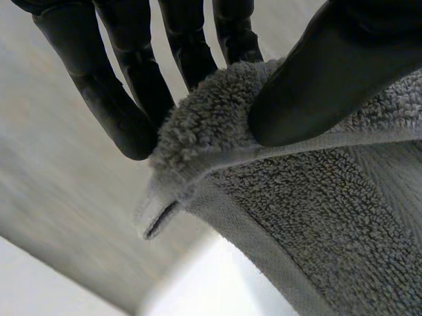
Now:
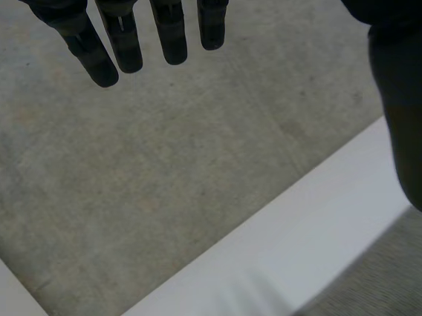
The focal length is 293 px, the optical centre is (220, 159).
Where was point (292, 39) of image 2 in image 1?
out of view
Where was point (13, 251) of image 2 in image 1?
[53, 252]
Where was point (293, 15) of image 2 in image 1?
out of view
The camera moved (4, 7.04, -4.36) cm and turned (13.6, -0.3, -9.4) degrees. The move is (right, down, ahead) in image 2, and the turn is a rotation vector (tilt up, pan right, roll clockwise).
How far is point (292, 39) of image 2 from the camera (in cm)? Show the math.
Same point in image 1: out of view, so can't triangulate
Estimated depth ≈ 63.9 cm
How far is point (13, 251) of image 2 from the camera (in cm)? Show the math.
Same point in image 1: (53, 252)
Lens distortion: small
Corrected for the turn = (53, 252) rotated by (-13.6, 0.3, 9.4) degrees = (18, 303)
Disparity in y = 303 - 251 = 52 px
Pixels from centre = 303 - 159 = 144 px
Depth = (focal length × move down - pixels from centre × move ahead) / disparity = (293 × 7.04 - 144 × (-4.36)) / 52 = (2062.72 - (-627.84)) / 52 = 2690.56 / 52 = 51.7 cm
